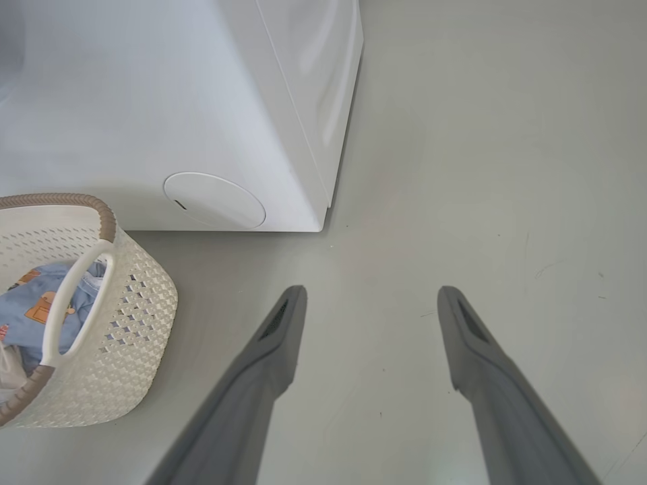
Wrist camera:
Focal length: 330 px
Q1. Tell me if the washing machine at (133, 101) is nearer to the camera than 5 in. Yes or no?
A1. No

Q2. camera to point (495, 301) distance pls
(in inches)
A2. 12.8 in

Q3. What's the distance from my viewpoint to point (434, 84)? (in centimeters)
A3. 50.5 cm

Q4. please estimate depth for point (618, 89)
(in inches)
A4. 16.3 in

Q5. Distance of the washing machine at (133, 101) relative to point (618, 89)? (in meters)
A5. 0.587 m

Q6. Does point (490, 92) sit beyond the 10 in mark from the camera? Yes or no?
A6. Yes

